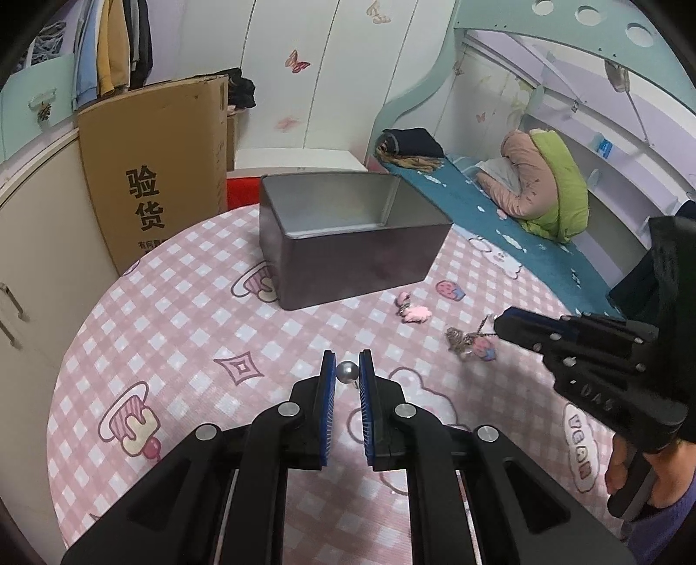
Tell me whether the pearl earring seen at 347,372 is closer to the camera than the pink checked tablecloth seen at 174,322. yes
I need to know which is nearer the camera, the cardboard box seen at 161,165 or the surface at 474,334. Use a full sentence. Depth-wise, of the cardboard box seen at 161,165 and the surface at 474,334, the nearer is the surface at 474,334.
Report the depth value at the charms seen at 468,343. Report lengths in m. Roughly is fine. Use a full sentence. In this image, the depth of the charms seen at 468,343 is roughly 0.21 meters.
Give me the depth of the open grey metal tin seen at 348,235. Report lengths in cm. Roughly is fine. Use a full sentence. The open grey metal tin seen at 348,235 is at a depth of 17 centimeters.
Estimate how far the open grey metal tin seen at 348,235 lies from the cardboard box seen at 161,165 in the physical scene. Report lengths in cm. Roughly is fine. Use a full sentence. The cardboard box seen at 161,165 and the open grey metal tin seen at 348,235 sit about 73 centimeters from each other.
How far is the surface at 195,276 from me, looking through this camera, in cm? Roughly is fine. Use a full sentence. The range from the camera to the surface at 195,276 is 20 centimeters.
